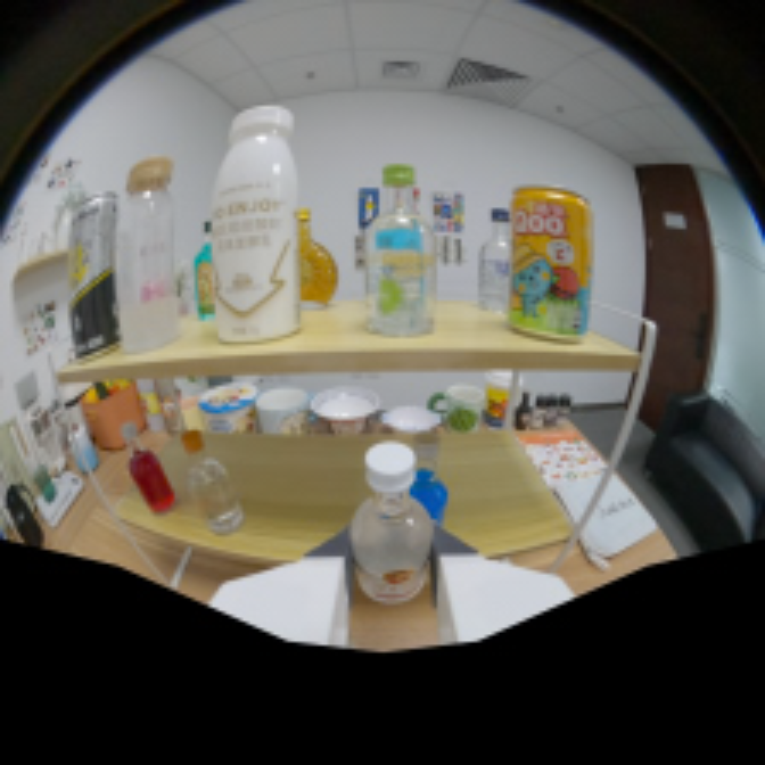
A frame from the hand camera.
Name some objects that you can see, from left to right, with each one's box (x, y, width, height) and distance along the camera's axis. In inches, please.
- red liquid bottle: [123, 423, 51, 89], 8.1 in
- clear glass bottle: [181, 430, 61, 103], 7.8 in
- clear glass bottle: [195, 222, 20, 99], 9.0 in
- frosted bottle with wooden cap: [212, 106, 89, 236], 4.7 in
- yellow glass bottle: [297, 208, 41, 99], 9.7 in
- white bowl: [311, 386, 68, 48], 26.0 in
- clear glass bottle: [365, 164, 72, 171], 5.6 in
- white bowl: [382, 406, 59, 28], 26.3 in
- blue bottle: [410, 468, 37, 58], 7.9 in
- clear glass bottle: [478, 208, 34, 106], 9.1 in
- orange soda can: [509, 188, 85, 154], 5.3 in

